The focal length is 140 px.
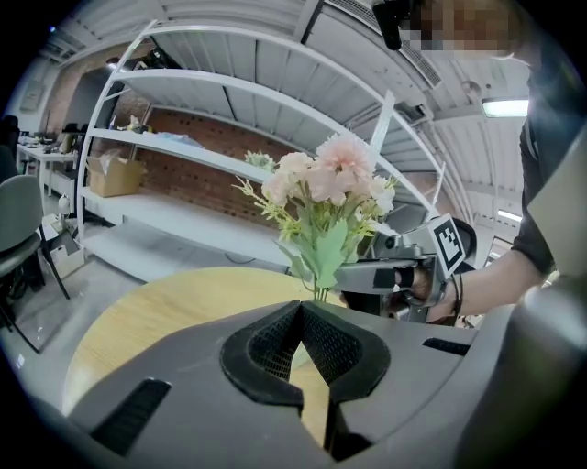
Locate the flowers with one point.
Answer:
(326, 182)

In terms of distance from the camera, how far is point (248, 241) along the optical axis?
33.58 inches

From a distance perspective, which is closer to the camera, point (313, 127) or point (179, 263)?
point (313, 127)

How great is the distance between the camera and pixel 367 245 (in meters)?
1.780

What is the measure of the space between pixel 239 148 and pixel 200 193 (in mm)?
566

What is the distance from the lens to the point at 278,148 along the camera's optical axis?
119.5 centimetres

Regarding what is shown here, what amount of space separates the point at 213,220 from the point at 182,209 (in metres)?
0.282

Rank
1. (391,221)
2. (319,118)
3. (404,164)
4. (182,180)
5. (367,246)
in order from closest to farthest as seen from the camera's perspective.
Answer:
(319,118) → (182,180) → (404,164) → (391,221) → (367,246)

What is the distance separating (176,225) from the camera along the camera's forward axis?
2.099 ft

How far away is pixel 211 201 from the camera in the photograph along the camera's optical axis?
119.4 cm

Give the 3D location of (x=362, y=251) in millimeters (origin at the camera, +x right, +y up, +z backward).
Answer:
(921, -245, -1800)

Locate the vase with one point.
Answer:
(295, 356)

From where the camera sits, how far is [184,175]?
105.4 cm

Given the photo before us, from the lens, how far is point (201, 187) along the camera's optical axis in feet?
3.705

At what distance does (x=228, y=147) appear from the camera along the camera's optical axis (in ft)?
3.572

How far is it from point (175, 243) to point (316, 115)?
1.530 meters

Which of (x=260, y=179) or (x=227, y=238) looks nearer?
(x=260, y=179)

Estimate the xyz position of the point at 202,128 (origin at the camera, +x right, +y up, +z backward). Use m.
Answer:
(-0.876, 0.986, -0.962)

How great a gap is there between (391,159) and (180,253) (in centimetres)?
242.0
